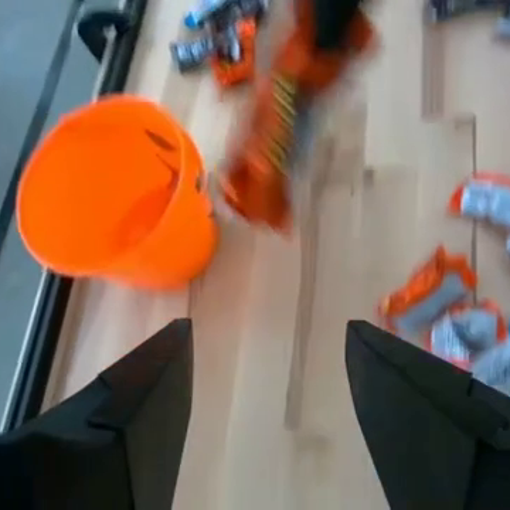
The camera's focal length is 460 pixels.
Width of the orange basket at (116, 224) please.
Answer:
My estimate is 0.151 meters.
